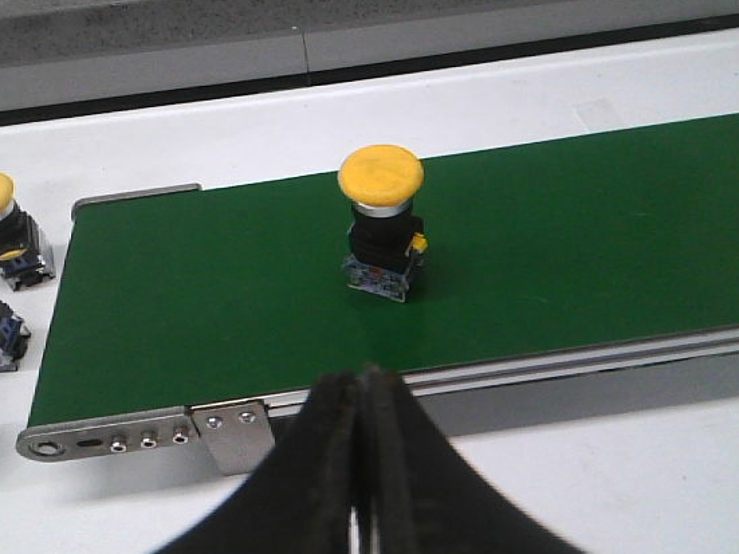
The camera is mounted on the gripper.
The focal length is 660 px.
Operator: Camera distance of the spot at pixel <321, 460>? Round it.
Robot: 8 cm
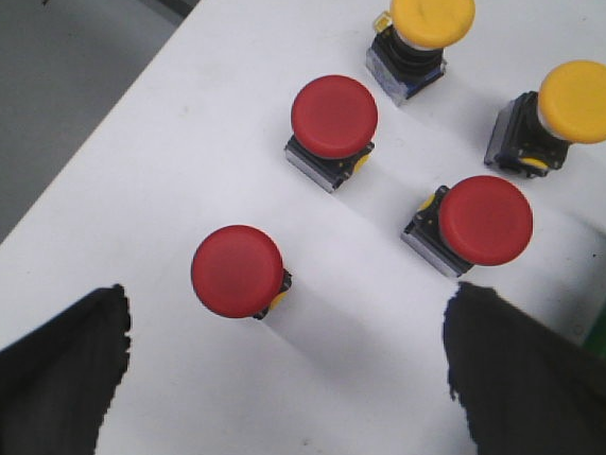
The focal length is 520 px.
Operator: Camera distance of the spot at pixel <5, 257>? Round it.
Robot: 29 cm
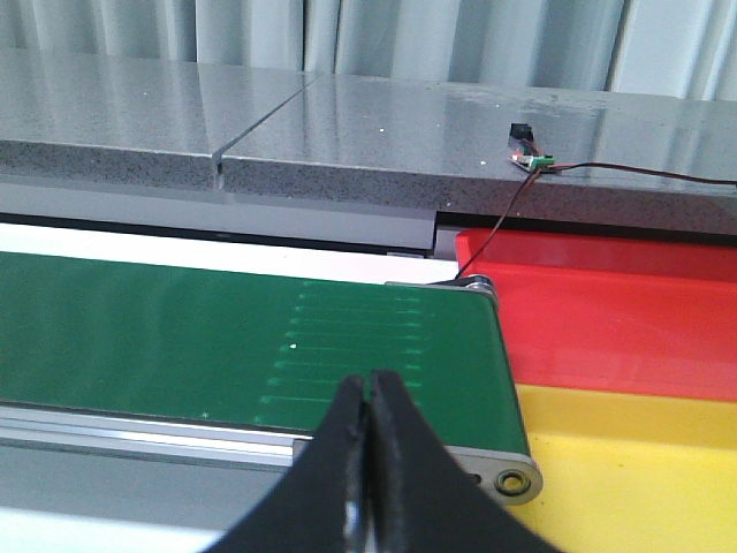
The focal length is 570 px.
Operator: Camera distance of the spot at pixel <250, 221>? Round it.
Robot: 61 cm
